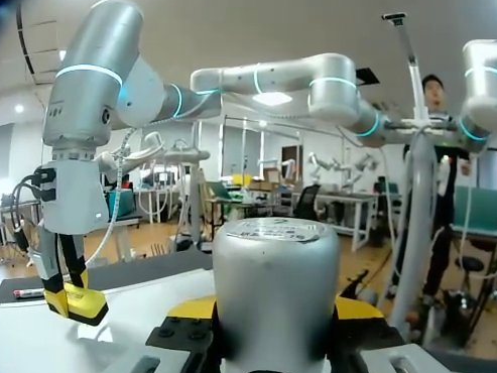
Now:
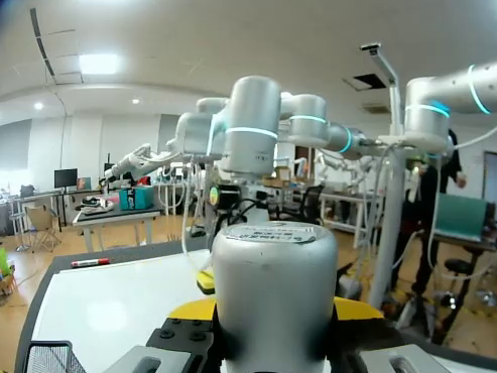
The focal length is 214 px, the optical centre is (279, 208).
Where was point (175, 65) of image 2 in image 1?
[158, 60]
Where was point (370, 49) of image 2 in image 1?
[394, 19]
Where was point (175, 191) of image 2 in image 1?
[159, 197]
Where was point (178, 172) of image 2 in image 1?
[162, 178]
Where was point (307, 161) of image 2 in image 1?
[296, 163]
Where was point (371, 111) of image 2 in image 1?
hidden
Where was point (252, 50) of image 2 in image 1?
[240, 43]
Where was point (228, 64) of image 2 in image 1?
[214, 58]
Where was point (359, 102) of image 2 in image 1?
hidden
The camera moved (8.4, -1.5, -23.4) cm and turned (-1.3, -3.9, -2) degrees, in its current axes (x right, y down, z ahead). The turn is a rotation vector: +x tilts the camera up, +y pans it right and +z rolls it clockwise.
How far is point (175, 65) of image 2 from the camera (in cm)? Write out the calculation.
Same point in image 1: (158, 60)
Lens distortion: too large to triangulate
Depth: about 234.8 cm
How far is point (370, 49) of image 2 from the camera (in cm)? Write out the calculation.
Same point in image 1: (394, 19)
Lens distortion: too large to triangulate
Depth: about 62.0 cm
